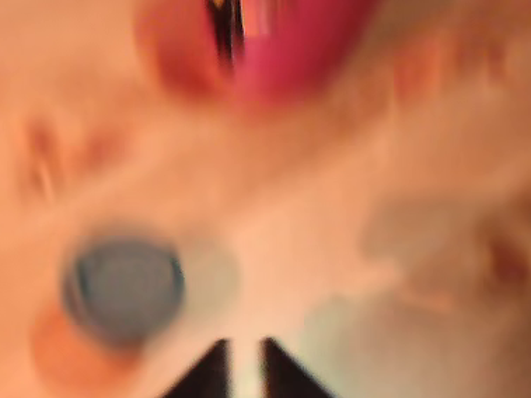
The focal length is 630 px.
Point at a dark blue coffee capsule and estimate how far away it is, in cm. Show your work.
Position in the image: (122, 289)
Edge pixels: (63, 286), (183, 297)
Apparent size = sqrt((183 - 63)^2 + (297 - 286)^2) = 121 px
True size: about 4.2 cm
Depth = focal length * true size / apparent size = 630 * 4.2 / 121 = 21.9 cm
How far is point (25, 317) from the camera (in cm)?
21.5
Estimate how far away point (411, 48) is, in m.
0.301
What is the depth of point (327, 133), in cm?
27.0
